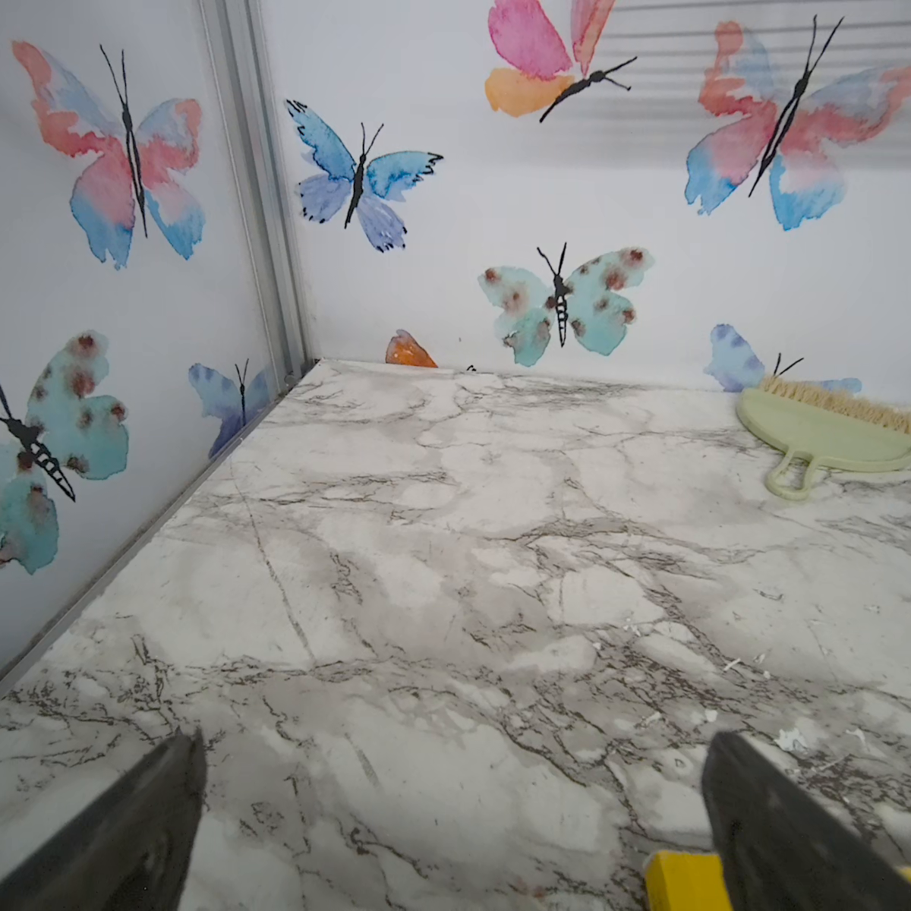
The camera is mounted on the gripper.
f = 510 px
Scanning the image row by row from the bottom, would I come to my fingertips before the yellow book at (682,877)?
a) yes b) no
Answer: b
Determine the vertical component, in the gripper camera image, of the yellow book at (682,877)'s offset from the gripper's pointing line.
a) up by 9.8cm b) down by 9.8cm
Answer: b
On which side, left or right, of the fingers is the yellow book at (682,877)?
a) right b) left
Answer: a
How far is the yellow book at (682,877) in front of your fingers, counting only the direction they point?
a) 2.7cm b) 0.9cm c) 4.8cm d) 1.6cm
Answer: a
